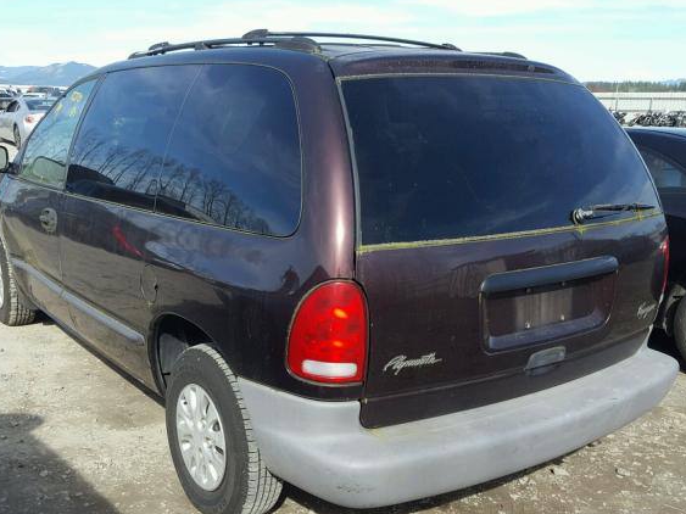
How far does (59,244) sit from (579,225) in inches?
110

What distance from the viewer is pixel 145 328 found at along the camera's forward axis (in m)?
3.30

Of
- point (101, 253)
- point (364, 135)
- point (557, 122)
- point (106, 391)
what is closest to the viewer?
point (364, 135)

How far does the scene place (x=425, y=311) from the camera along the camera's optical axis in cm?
245

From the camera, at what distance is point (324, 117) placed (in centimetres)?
249

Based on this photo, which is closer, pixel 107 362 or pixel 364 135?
pixel 364 135

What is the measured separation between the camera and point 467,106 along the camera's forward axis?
9.04 ft

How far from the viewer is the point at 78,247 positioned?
3.84m

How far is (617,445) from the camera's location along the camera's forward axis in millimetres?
3859

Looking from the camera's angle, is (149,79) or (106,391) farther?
(106,391)

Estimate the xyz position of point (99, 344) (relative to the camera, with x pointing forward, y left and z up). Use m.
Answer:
(3.92, 1.30, -0.46)

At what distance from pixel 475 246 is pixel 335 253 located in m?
0.52

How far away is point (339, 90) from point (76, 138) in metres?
2.15

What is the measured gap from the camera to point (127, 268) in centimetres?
333

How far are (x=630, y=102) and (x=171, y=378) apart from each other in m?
37.8

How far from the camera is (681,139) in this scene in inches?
206

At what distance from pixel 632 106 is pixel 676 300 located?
112 ft

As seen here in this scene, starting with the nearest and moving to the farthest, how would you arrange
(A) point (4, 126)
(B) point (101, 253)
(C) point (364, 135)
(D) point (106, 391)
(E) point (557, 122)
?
(C) point (364, 135) → (E) point (557, 122) → (B) point (101, 253) → (D) point (106, 391) → (A) point (4, 126)

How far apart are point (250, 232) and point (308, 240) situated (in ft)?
1.02

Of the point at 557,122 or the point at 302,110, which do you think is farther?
the point at 557,122

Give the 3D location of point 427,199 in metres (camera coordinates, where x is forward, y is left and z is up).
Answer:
(2.49, -0.28, 0.20)

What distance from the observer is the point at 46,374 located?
465 centimetres

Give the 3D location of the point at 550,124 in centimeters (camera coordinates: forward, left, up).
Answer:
(299, -84, 54)
